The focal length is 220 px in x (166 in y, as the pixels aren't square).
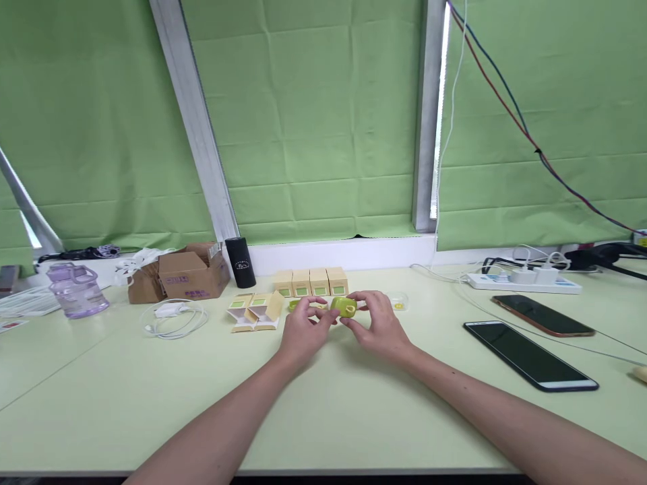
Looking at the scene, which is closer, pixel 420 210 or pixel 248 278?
pixel 248 278

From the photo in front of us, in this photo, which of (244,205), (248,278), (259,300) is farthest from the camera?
(244,205)

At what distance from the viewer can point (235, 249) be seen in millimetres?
667

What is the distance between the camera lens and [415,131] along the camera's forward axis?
0.75m

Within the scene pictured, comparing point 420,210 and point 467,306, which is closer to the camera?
point 467,306

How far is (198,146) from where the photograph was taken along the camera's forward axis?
0.70m

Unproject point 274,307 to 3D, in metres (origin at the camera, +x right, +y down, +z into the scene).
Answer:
(-0.122, 0.214, 0.529)

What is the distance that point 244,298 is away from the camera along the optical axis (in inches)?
22.06

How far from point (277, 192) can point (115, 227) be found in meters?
0.73

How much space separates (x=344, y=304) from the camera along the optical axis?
0.39 metres

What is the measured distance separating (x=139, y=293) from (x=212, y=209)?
0.44 metres

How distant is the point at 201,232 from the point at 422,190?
89.8cm

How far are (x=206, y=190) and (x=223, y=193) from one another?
61 mm

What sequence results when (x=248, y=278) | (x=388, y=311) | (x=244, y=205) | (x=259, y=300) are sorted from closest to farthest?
(x=388, y=311)
(x=259, y=300)
(x=248, y=278)
(x=244, y=205)

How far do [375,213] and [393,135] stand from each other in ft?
1.17

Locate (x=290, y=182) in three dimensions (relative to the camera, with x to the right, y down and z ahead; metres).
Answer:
(-0.122, -0.292, 0.779)

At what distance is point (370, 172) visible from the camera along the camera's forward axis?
806mm

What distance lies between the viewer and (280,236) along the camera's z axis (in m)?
0.87

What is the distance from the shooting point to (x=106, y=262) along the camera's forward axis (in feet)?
2.49

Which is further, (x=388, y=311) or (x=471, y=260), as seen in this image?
(x=471, y=260)

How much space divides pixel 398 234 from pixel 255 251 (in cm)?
59.5

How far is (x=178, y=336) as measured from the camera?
0.47 metres

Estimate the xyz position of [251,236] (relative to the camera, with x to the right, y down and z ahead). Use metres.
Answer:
(-0.303, -0.033, 0.881)
